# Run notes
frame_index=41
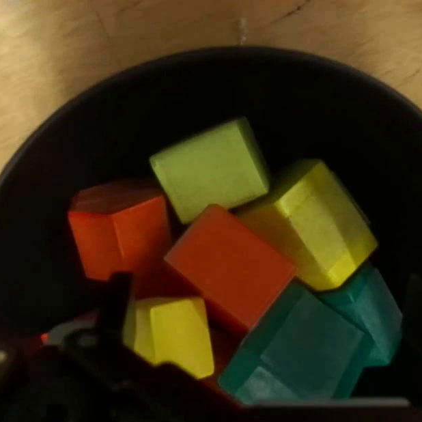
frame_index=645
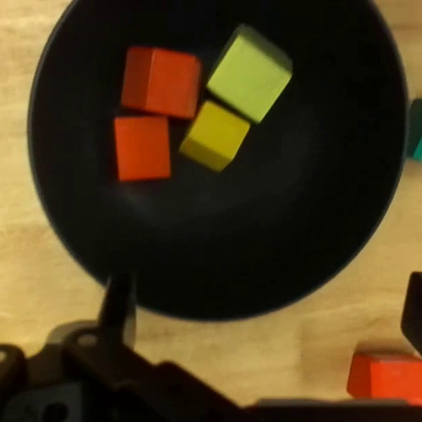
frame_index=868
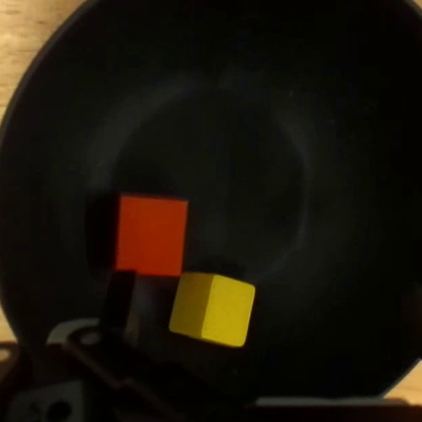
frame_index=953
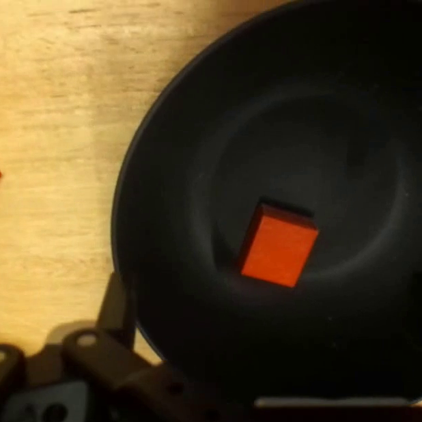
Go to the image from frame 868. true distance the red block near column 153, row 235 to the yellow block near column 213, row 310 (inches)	1.6
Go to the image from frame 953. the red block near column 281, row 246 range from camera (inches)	9.4
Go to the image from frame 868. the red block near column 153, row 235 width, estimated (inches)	1.1
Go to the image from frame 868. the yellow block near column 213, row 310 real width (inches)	1.3
